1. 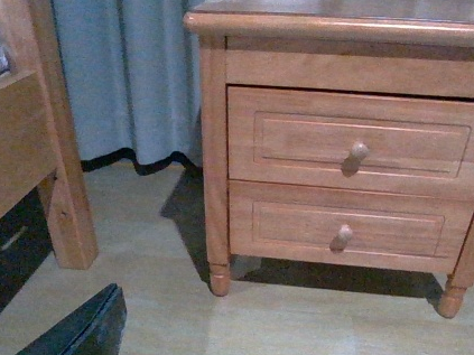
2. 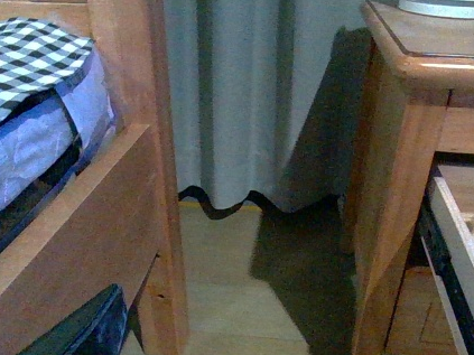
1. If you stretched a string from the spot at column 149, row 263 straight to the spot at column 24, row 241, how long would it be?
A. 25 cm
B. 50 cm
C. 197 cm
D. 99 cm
A. 25 cm
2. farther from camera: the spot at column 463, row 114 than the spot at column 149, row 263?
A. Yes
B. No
B. No
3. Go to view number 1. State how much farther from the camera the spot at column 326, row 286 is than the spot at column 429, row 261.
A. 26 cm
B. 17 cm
B. 17 cm
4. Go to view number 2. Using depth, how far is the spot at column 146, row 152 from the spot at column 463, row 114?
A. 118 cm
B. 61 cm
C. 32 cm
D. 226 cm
C. 32 cm
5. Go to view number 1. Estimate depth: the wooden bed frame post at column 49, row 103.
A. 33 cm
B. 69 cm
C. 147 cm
B. 69 cm
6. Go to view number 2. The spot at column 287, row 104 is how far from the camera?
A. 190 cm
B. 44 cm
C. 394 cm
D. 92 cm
D. 92 cm
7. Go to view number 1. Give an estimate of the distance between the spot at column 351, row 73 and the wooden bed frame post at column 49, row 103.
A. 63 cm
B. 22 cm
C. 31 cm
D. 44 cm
D. 44 cm
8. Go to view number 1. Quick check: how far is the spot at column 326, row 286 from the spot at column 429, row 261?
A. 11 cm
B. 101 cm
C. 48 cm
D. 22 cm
D. 22 cm
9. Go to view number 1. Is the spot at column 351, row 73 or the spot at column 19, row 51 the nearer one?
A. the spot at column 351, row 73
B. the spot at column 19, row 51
A. the spot at column 351, row 73
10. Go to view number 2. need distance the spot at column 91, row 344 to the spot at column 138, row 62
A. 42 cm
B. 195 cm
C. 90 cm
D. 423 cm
A. 42 cm
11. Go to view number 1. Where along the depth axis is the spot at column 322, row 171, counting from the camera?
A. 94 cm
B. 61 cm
B. 61 cm
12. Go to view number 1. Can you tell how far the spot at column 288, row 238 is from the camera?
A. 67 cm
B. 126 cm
A. 67 cm
